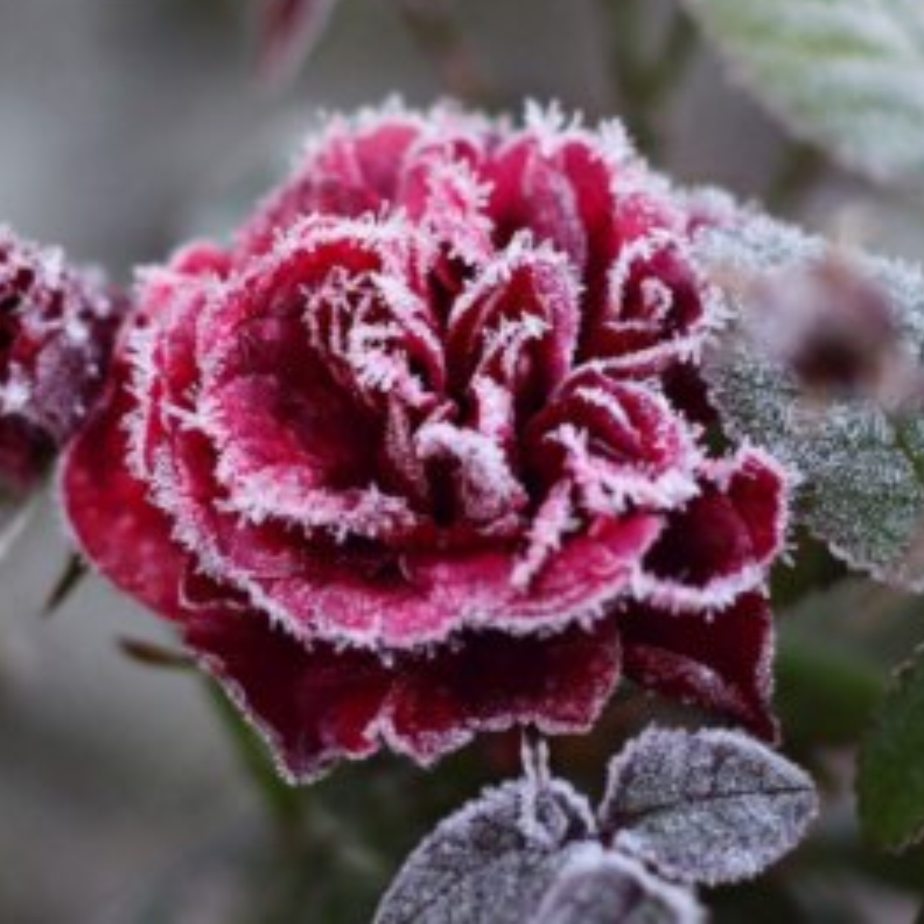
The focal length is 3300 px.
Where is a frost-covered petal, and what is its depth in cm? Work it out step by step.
Pixel: (425, 586)
Endpoints: (211, 575), (628, 582)
Apparent span = √((628 - 211)² + (582 - 575)²) = 417 px
Actual span ≈ 3.2 cm
Depth = focal length × actual span / apparent span = 3300 × 3.2 / 417 = 25.3 cm
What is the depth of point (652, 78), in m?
0.38
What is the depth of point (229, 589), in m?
0.27
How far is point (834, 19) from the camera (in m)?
0.33
